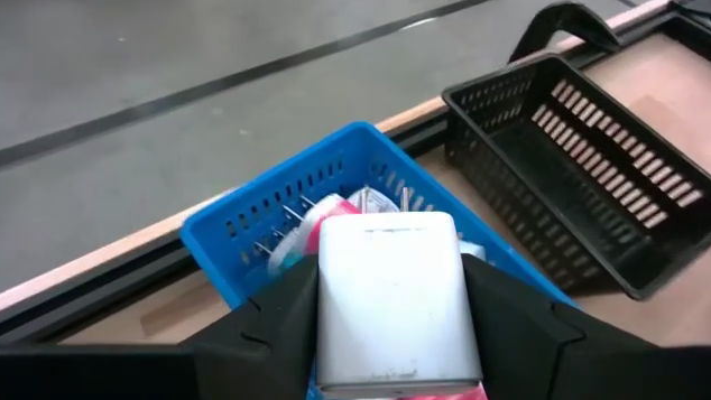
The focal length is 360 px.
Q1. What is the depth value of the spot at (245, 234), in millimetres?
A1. Around 185 millimetres.

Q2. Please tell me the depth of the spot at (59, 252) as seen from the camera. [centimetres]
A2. Around 102.0 centimetres.

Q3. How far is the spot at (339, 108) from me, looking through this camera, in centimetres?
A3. Around 142.5 centimetres.

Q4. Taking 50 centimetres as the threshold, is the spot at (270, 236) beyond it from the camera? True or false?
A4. False.

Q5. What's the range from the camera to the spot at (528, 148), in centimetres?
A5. Around 27.7 centimetres.

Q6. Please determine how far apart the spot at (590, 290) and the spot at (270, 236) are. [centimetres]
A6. Around 17.7 centimetres.

